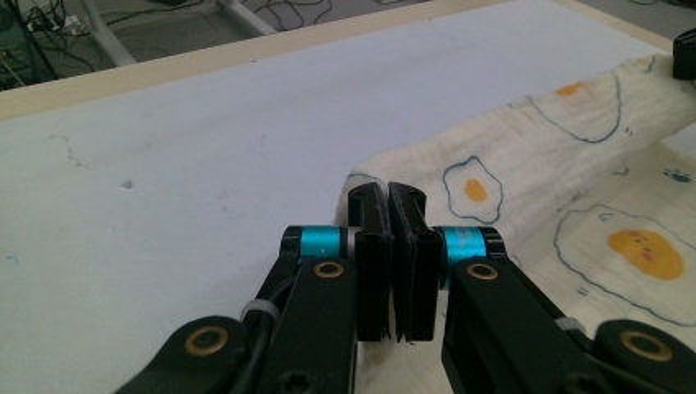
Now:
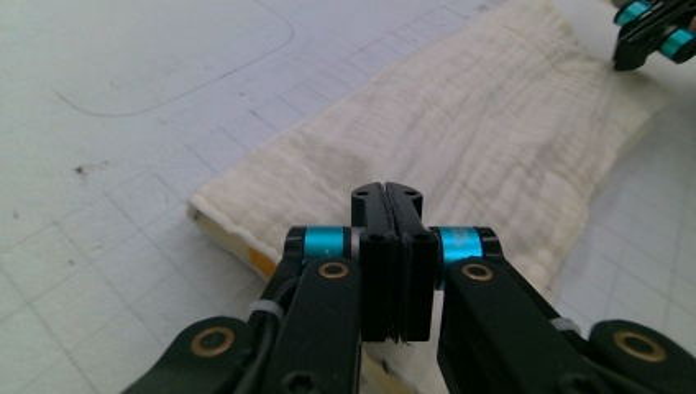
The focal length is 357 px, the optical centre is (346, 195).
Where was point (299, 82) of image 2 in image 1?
hidden
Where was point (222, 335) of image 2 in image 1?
on the gripper
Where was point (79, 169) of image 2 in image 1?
out of view
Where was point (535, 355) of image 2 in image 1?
on the gripper
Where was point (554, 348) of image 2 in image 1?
on the gripper
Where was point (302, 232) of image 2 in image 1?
on the gripper
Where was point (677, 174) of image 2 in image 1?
out of view
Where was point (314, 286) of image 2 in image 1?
on the gripper
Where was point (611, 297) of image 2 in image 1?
out of view
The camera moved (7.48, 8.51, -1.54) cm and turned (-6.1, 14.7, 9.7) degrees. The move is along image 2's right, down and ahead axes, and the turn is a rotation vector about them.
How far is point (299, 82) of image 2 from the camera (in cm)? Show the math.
Match in image 1: hidden, so can't triangulate
Depth ≈ 21.0 cm
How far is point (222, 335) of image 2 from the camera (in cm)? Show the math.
Match in image 1: it moves with the camera, so can't triangulate
Depth ≈ 5.6 cm
